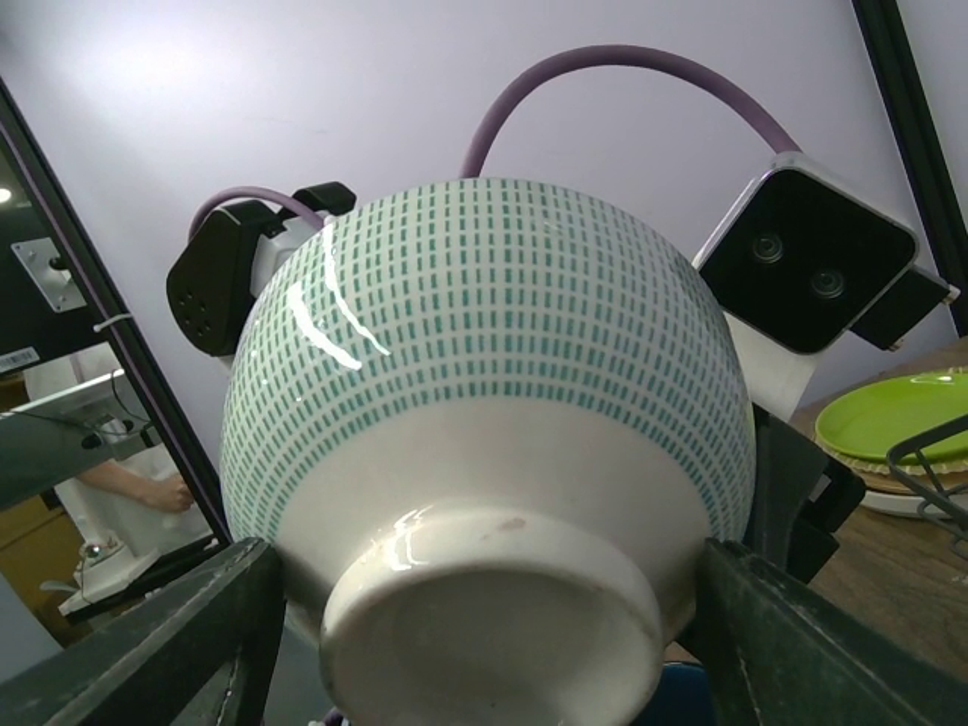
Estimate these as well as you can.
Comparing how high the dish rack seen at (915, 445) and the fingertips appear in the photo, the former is higher.
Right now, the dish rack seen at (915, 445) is 0.380 metres from the gripper tips.
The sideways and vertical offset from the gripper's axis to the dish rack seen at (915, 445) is 0.266 metres right and 0.129 metres down.
